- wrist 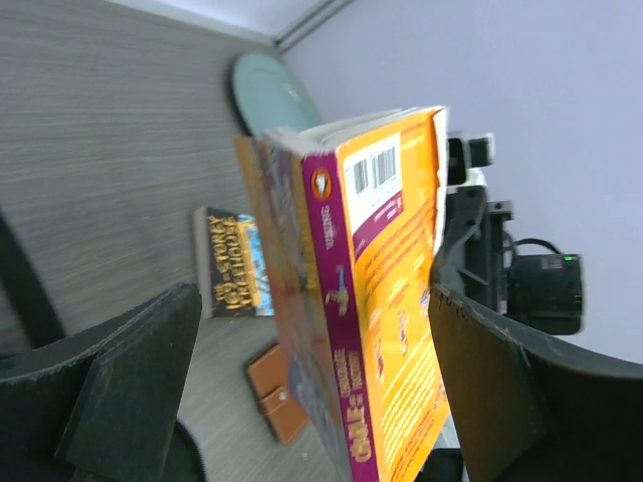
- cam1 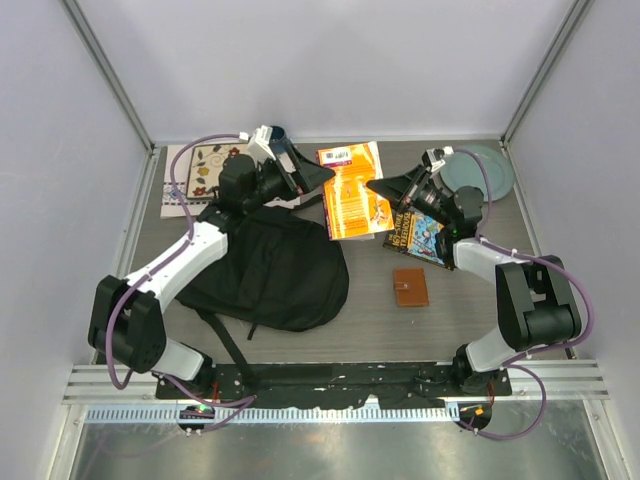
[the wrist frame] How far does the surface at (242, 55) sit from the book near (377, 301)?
~61.1 centimeters.
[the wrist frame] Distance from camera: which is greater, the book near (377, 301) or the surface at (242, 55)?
The surface at (242, 55).
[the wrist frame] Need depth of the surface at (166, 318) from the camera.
~11.4 centimeters.
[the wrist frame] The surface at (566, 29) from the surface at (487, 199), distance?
~45.0 centimeters.
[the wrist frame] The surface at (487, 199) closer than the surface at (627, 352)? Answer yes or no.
Yes.
